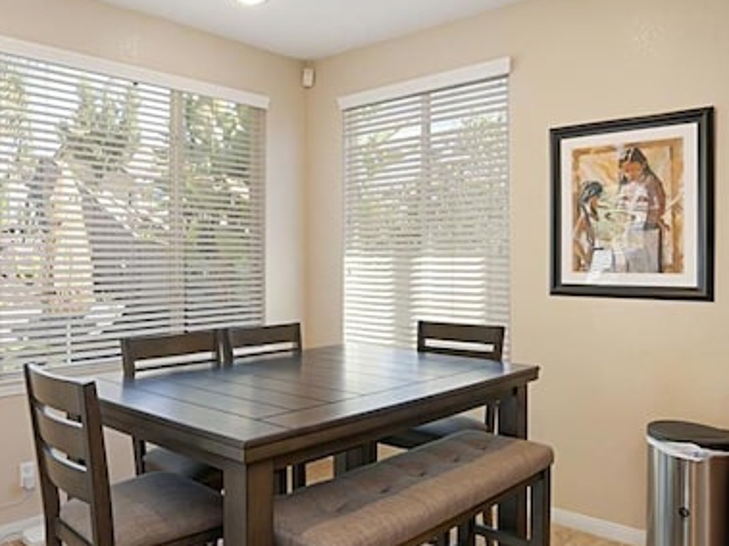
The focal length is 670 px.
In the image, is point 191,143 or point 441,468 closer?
point 441,468

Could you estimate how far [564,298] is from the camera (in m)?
3.59

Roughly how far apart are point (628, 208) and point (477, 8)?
1398 mm

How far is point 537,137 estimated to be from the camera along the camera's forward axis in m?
3.67

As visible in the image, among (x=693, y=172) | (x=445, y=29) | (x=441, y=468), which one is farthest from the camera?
(x=445, y=29)

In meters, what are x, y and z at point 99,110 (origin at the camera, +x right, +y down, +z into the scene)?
(-1.45, -0.89, 3.55)

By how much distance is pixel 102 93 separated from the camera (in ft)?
11.7

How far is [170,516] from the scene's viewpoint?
6.34 feet

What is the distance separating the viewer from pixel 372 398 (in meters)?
2.27

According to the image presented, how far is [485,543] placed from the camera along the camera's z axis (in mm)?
3366

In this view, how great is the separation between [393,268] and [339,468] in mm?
1497

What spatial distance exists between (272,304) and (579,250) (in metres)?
2.07

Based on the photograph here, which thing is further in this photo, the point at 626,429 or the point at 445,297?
the point at 445,297

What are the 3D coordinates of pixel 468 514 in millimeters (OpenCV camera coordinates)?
(337, 794, 2243)

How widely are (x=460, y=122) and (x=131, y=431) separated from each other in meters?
2.70

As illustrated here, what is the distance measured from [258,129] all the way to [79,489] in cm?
311

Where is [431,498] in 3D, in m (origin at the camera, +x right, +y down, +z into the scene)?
(0.21, 0.71, 2.12)

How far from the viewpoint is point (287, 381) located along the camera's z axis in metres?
2.56

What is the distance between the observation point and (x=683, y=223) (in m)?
3.20

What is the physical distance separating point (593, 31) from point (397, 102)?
1268mm

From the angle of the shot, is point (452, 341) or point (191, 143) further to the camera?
point (191, 143)

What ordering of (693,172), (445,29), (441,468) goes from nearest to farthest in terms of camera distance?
(441,468) → (693,172) → (445,29)

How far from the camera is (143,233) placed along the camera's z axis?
3.78 metres
